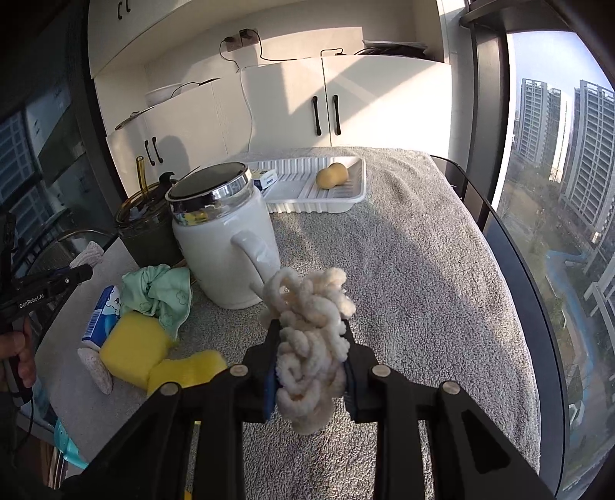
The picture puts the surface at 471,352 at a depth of 154mm.
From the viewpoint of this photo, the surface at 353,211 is 327mm away.
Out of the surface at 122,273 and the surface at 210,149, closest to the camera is the surface at 122,273.
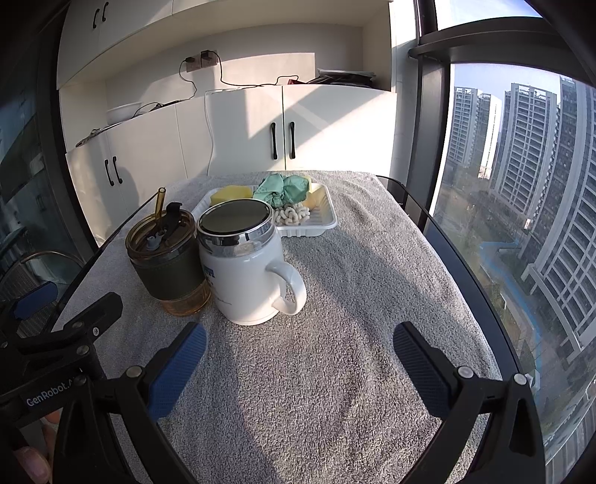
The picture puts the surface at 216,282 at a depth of 209mm.
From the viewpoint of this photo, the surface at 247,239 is 191mm away.
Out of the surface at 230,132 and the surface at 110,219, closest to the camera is the surface at 230,132.
